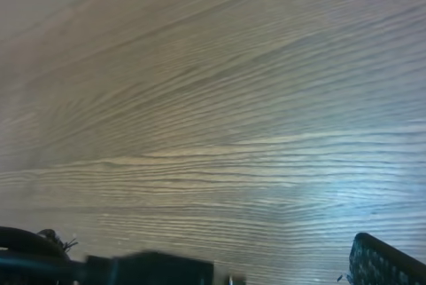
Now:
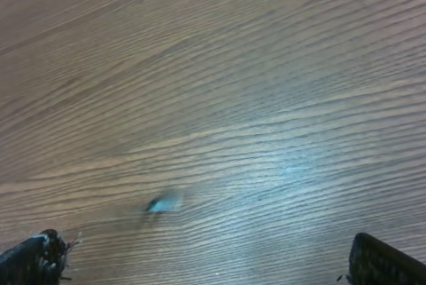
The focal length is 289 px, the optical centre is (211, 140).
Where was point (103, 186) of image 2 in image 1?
[209, 172]
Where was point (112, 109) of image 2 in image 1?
[225, 100]
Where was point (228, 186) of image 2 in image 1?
[338, 193]
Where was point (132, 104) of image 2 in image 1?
[245, 97]
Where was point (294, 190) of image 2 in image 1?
[419, 210]
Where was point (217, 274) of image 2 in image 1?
[316, 280]
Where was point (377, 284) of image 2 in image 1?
on the gripper
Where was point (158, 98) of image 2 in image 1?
[271, 94]
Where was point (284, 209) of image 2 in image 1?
[404, 228]
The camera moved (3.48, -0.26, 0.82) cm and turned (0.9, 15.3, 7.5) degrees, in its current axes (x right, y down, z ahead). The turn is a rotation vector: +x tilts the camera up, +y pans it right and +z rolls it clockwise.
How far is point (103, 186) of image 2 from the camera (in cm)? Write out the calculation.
In image 1: (209, 172)
Lens distortion: small
Without the rotation = (209, 172) rotated by (-0.9, -15.3, -7.5) degrees = (135, 183)
Disparity in x = 135 − 103 = 32 px
Pixels from centre = 135 − 211 = -76 px
Depth = (focal length × move right − pixels from centre × move ahead) / disparity = (289 × 3.48 − (-76) × 0.82) / 32 = (1005.72 − (-62.32)) / 32 = 1068.04 / 32 = 33.4 cm
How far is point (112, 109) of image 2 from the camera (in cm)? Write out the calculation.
In image 1: (225, 100)
Lens distortion: small
Without the rotation = (225, 100) rotated by (-0.9, -15.3, -7.5) degrees = (142, 107)
Disparity in x = 142 − 112 = 30 px
Pixels from centre = 142 − 211 = -69 px
Depth = (focal length × move right − pixels from centre × move ahead) / disparity = (289 × 3.48 − (-69) × 0.82) / 30 = (1005.72 − (-56.58)) / 30 = 1062.3 / 30 = 35.4 cm
